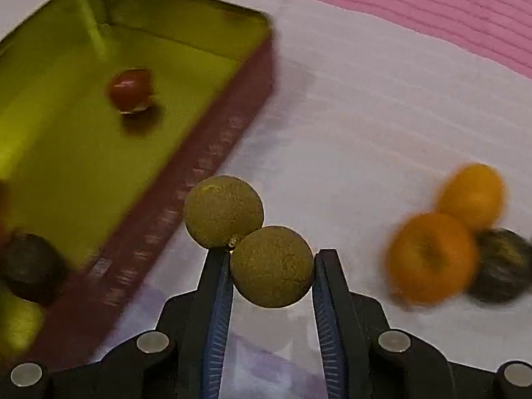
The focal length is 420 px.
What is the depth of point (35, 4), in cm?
35.9
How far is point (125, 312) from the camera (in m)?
0.188
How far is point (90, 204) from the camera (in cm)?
22.3
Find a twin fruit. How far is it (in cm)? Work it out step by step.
Pixel: (224, 210)
Edge pixels: (193, 188), (302, 296)
Size in pixels = sqrt((302 - 193)^2 + (296 - 188)^2) = 153 px
Actual size ≈ 4.5 cm
Distance = focal length * actual size / size in pixels = 420 * 4.5 / 153 = 12.4 cm
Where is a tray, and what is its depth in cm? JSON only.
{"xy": [53, 114], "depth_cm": 26.6}
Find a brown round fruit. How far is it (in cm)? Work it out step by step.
Pixel: (273, 269)
Edge pixels: (230, 267), (313, 267)
Size in pixels = 313 - 230 = 83 px
Actual size ≈ 2.3 cm
Distance = focal length * actual size / size in pixels = 420 * 2.3 / 83 = 11.6 cm
